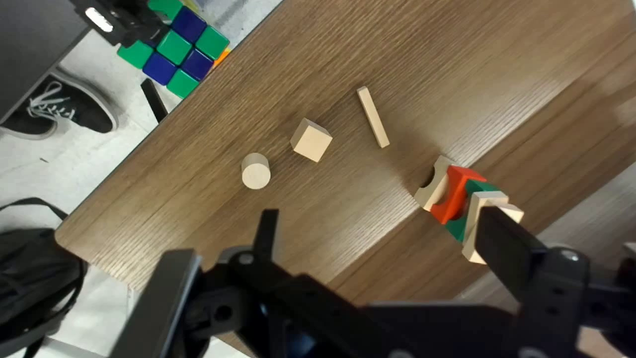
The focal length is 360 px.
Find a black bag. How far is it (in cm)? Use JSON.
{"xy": [30, 274], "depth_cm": 96.4}
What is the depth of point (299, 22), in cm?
34.4
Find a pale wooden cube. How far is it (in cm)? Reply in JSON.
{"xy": [312, 141], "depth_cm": 36.8}
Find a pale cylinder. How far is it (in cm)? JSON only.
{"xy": [256, 171], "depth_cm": 36.8}
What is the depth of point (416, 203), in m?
0.455
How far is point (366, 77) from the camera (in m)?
0.376
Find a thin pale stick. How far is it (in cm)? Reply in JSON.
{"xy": [373, 118], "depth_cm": 38.8}
